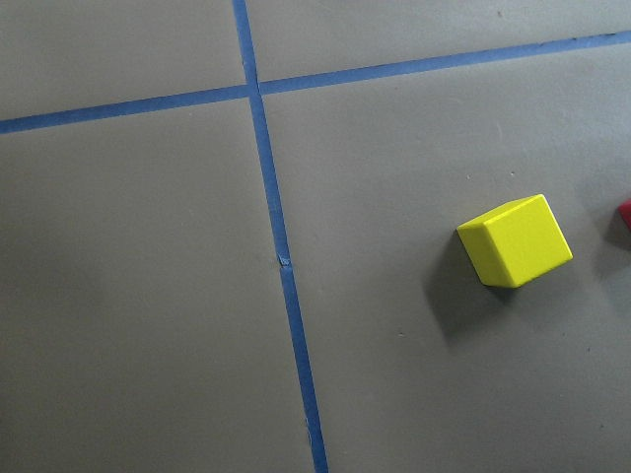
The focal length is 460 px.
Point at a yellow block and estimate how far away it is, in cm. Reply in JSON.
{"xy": [516, 241], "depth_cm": 31.0}
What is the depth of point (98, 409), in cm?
32.6
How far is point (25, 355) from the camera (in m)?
0.324
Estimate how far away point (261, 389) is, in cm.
33.7
